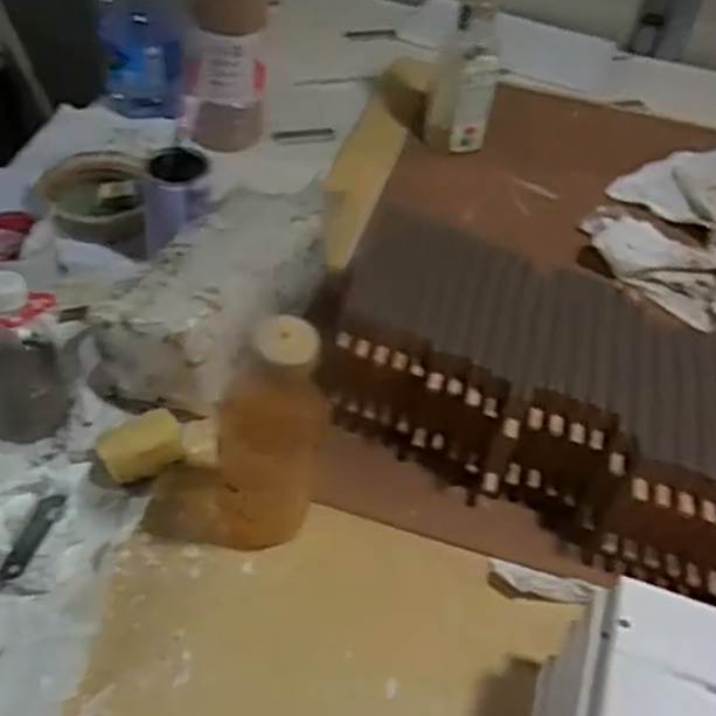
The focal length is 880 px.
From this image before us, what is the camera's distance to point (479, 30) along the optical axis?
1.01m

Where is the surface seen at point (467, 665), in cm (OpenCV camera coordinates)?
(7.5, 21.2, 60.6)

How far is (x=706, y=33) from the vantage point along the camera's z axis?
1369 millimetres

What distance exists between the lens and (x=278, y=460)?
1.929 ft

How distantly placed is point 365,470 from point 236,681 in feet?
0.73

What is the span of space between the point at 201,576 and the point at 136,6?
2.351 ft

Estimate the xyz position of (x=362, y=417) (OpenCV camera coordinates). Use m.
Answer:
(0.003, 0.050, 0.730)

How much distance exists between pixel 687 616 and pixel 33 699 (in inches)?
15.99

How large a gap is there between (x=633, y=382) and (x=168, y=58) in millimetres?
691

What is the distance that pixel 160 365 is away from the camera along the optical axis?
0.70m

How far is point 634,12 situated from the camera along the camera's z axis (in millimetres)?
1366

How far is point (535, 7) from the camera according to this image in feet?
4.57

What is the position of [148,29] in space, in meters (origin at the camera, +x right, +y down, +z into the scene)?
(-0.251, -0.391, 1.048)

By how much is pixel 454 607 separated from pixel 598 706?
0.584 ft

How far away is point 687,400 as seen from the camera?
669mm

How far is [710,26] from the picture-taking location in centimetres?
136.1

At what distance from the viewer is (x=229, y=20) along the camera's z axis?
3.149 feet

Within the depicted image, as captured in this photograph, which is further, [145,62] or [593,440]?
[145,62]

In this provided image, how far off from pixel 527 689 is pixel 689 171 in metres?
0.75

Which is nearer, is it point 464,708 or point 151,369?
point 464,708

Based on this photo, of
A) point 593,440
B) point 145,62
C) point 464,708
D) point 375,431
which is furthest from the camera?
point 145,62

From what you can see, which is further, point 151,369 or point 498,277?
point 498,277

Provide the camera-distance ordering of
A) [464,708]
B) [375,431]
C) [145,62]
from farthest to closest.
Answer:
[145,62], [375,431], [464,708]
